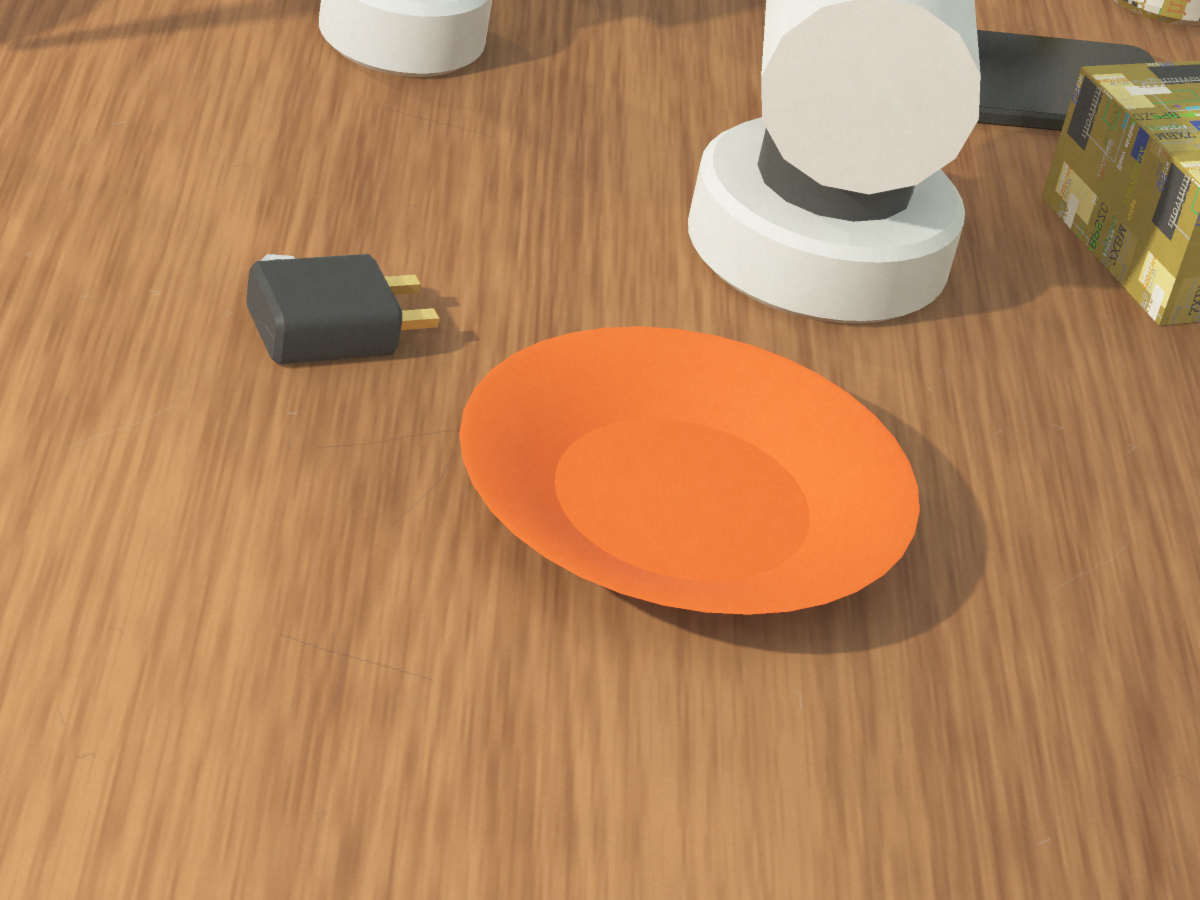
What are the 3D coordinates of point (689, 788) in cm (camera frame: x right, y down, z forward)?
(2.7, 10.2, 78.1)

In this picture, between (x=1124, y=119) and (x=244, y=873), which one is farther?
(x=1124, y=119)

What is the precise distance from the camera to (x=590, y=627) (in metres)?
0.83

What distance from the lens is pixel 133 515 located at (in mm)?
840

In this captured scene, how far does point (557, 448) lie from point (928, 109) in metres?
0.19

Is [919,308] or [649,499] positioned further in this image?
[919,308]

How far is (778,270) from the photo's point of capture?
98.9 cm

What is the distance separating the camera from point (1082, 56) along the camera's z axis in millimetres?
1205

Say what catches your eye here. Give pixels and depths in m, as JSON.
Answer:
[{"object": "charger", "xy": [331, 308], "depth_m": 0.914}]

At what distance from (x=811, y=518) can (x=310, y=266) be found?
7.97 inches

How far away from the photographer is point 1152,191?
40.70 inches

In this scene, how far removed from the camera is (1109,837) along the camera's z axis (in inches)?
31.29

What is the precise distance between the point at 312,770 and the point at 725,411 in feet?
0.78

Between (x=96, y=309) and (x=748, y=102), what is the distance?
1.098 feet

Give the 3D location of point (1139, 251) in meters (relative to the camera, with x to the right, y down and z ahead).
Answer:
(0.217, -0.080, 1.046)

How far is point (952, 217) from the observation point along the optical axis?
1.01m

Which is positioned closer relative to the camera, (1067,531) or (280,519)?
(280,519)

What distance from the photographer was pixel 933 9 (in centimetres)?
93.2
